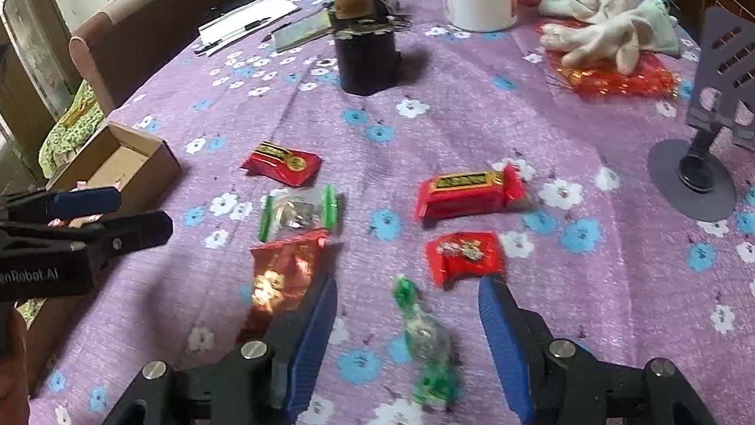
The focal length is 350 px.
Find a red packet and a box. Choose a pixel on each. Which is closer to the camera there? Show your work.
Red packet: pixel (456, 256), depth: about 18.0 cm
Box: pixel (131, 157), depth: about 33.5 cm
Comparison: 18.0 < 33.5
Answer: red packet
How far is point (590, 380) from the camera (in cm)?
6.3
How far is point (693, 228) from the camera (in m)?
0.175
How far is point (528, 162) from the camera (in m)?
0.234
